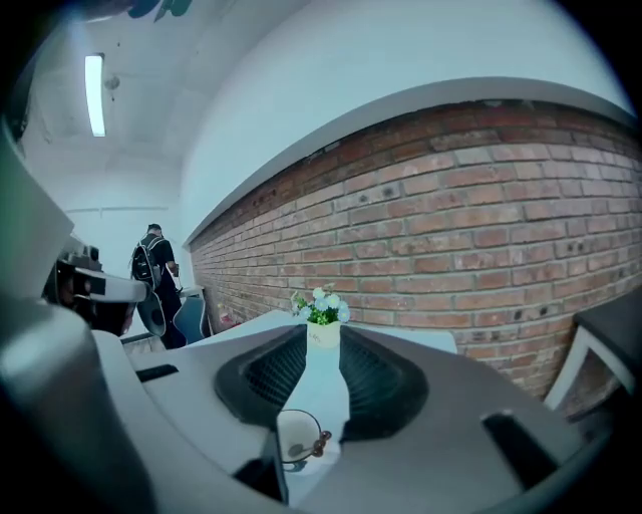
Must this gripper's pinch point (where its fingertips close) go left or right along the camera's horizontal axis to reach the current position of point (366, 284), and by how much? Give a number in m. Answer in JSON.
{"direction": "right", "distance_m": 0.158}

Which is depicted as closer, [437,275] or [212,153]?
[437,275]

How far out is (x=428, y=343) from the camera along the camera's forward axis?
1.097ft

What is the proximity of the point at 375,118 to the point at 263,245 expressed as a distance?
2.487 feet

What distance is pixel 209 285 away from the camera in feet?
5.11

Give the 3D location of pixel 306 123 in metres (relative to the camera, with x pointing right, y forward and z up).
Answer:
(-0.052, 0.407, 0.432)

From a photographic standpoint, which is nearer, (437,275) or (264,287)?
(437,275)

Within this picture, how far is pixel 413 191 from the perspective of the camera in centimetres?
38.2

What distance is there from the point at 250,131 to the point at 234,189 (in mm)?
314

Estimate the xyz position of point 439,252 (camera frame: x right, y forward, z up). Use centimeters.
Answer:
(32.9, 36.0, 0.5)

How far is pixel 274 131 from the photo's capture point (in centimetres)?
49.5

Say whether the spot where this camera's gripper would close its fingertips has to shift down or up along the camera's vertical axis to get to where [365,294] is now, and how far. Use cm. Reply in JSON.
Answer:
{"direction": "down", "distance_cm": 8.5}

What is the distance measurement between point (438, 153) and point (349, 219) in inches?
13.80

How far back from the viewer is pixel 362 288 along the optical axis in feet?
1.65

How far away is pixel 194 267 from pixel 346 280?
2.65 meters

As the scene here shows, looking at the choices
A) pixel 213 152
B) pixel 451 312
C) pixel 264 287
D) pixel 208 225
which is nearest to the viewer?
pixel 451 312

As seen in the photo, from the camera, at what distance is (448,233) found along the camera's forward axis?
1.118 ft

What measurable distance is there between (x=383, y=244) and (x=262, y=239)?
2.091ft

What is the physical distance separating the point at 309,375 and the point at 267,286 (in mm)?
594

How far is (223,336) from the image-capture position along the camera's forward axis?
0.50m

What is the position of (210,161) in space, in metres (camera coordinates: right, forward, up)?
(-0.908, 0.945, 0.758)

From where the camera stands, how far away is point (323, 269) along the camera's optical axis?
58.9 cm

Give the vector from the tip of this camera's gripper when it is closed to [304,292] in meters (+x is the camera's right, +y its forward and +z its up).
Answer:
(-0.072, 0.553, -0.118)

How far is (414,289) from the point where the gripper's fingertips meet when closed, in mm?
417

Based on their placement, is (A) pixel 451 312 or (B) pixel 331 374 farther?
(A) pixel 451 312

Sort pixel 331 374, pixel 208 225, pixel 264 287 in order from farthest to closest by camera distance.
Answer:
pixel 208 225, pixel 264 287, pixel 331 374

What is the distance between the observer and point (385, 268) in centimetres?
45.4
